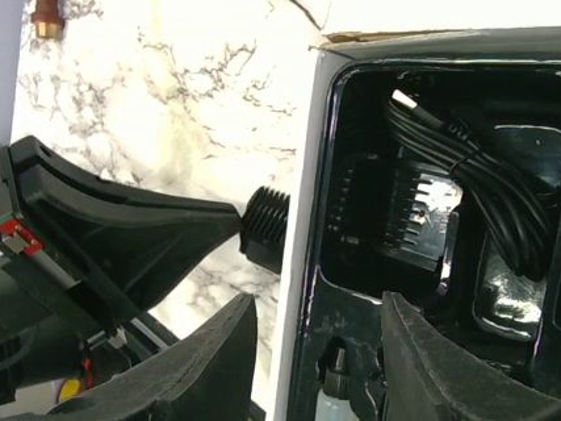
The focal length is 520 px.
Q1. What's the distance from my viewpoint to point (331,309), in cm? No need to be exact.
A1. I'd estimate 23 centimeters.

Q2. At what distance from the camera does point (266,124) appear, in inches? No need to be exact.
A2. Approximately 13 inches.

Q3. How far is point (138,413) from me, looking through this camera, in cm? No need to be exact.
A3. That's 7 centimeters.

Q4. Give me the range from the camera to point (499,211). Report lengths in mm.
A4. It's roughly 183 millimeters from the lens.

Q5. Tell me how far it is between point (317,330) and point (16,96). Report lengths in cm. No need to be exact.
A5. Best guess: 54 centimeters.

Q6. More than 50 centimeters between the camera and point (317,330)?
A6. no

